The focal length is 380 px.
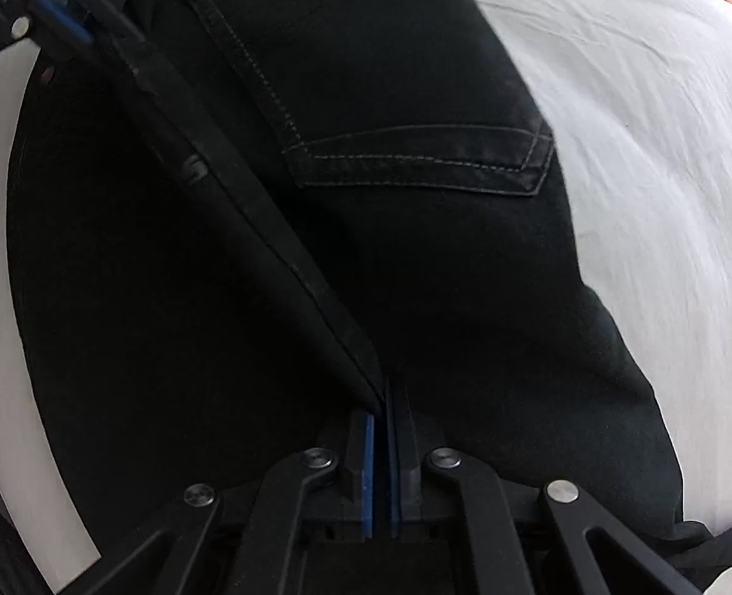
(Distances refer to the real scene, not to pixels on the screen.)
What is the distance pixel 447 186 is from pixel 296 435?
0.115m

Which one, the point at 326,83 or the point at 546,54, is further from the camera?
the point at 546,54

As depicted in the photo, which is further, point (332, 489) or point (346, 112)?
point (346, 112)

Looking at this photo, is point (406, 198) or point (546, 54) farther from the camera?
point (546, 54)

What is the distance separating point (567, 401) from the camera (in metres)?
0.147

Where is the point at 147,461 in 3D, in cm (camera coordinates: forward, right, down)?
(13.2, -9.2, 6.9)

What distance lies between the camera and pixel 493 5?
0.175 metres

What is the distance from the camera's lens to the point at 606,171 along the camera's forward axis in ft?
0.586

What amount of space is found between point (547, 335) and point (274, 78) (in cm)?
16.7

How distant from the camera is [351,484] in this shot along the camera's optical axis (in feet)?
0.248

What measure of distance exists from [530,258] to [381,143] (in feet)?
0.261

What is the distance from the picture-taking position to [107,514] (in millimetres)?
130

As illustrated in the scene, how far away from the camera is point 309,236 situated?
155mm

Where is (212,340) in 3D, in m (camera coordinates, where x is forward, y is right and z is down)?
(0.136, -0.057, 0.017)

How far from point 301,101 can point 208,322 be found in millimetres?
102

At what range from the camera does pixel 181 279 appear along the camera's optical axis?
13.5 centimetres

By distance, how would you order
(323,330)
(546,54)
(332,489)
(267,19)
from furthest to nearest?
(546,54) → (267,19) → (323,330) → (332,489)

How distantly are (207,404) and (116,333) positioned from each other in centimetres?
4.9

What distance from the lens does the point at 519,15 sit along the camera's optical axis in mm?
178

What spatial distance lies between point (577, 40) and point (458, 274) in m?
0.194

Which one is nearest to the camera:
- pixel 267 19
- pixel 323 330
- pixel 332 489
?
pixel 332 489

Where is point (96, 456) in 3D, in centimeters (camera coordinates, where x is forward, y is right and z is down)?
(13.0, -12.0, 7.2)

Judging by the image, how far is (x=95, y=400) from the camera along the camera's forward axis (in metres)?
0.131
